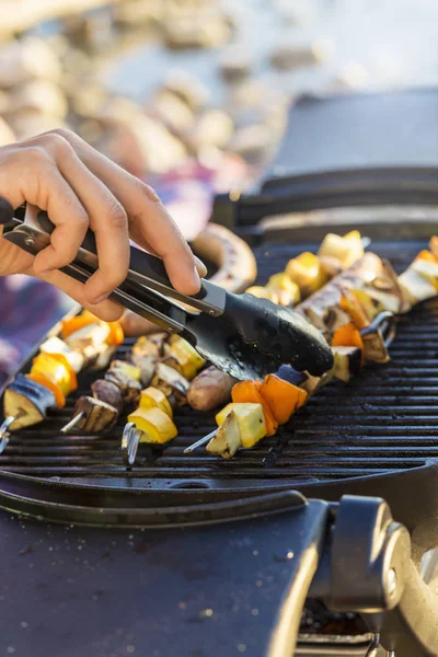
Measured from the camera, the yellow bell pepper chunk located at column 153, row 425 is 67.6 cm away.
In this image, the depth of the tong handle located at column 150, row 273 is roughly 60.9 cm.
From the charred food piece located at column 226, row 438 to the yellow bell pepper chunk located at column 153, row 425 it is 5.0 cm.
